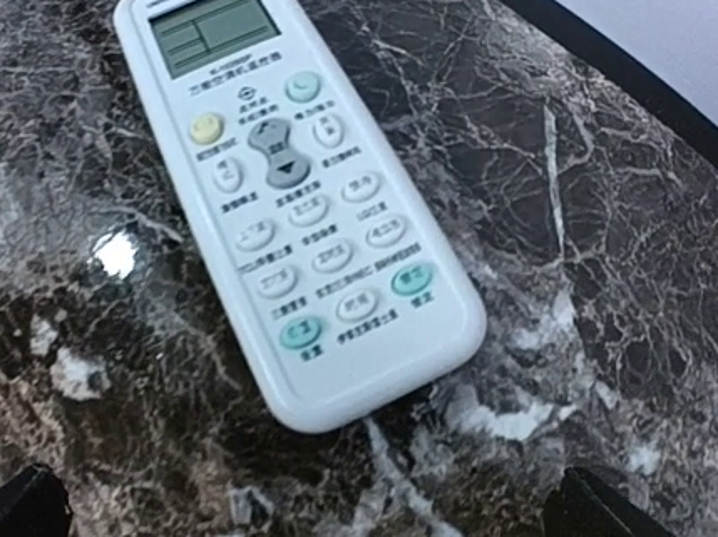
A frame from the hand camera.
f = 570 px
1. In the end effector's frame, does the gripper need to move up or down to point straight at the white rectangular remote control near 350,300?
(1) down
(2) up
(2)
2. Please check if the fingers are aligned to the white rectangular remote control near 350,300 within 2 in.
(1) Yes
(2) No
(1)
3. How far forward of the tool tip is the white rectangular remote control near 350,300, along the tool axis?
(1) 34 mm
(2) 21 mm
(1)
